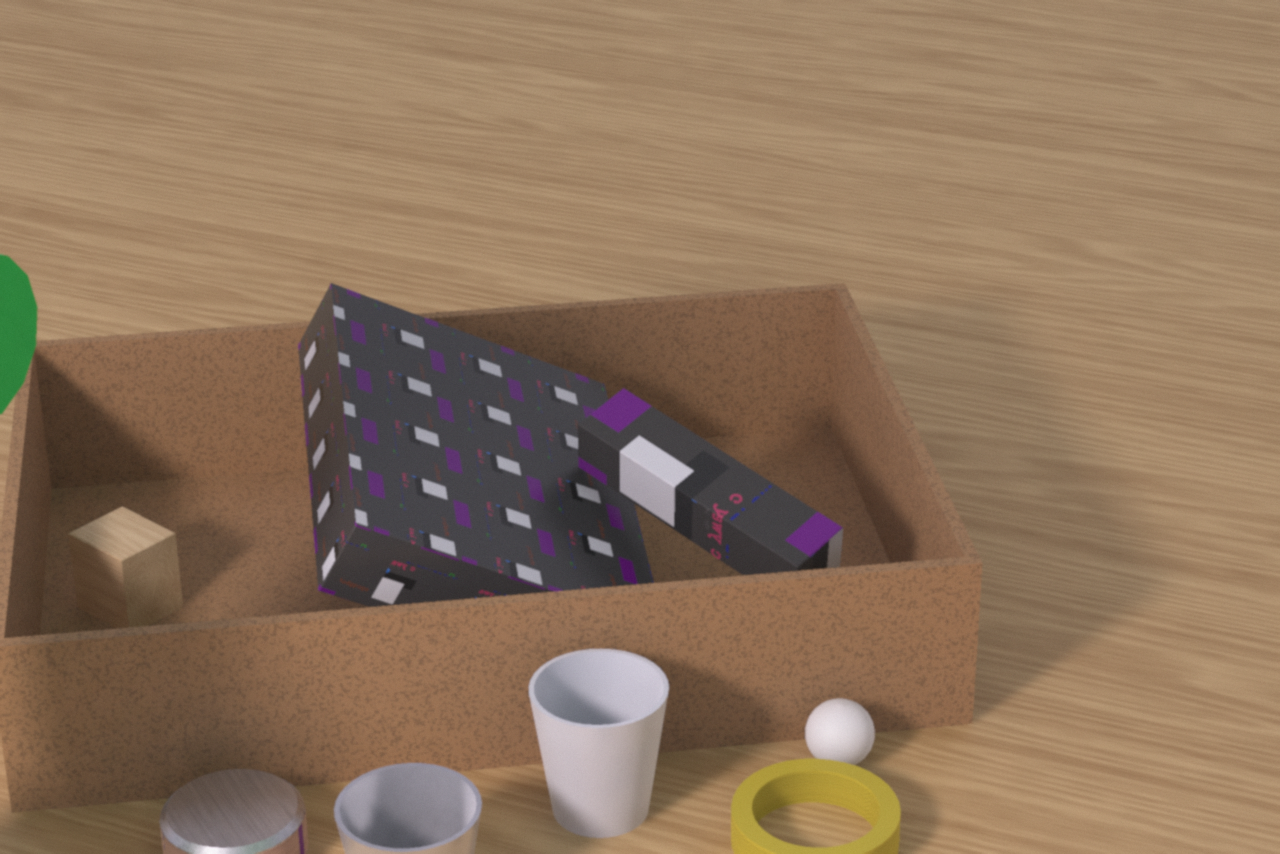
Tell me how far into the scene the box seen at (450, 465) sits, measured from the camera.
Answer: ~1.75m
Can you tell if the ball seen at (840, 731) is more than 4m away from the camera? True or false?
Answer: false
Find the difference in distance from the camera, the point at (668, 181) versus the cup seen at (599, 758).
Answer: ~0.89m
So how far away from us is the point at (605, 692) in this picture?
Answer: ~1.67m
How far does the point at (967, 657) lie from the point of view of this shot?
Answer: ~1.71m
